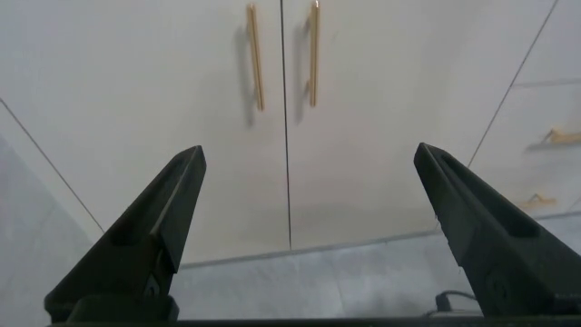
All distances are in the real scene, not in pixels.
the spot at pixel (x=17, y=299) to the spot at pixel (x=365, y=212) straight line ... 665 millimetres
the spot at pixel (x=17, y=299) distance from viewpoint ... 455 millimetres
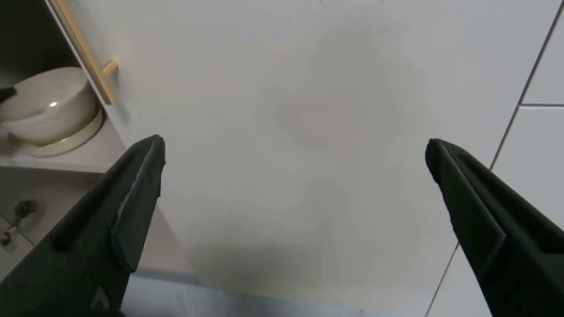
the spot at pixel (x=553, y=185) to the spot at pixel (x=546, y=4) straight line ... 196 millimetres
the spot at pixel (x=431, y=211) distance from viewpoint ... 408 millimetres
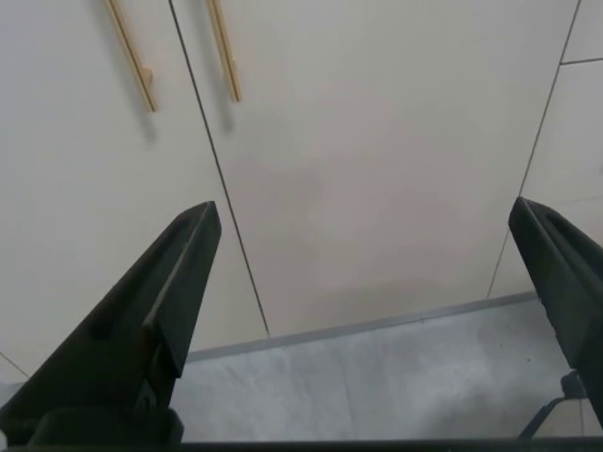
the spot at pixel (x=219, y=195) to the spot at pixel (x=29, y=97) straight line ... 209 millimetres
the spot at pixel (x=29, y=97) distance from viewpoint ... 421 millimetres
